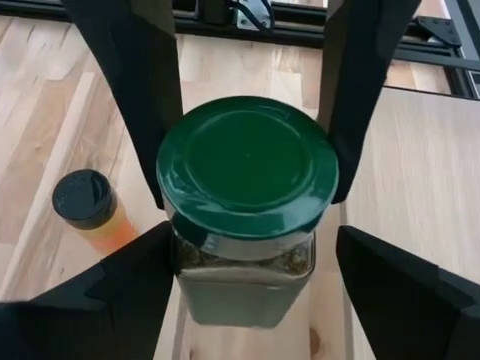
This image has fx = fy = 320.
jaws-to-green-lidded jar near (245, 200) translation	left by 0.007 meters, up by 0.026 meters, back by 0.029 meters
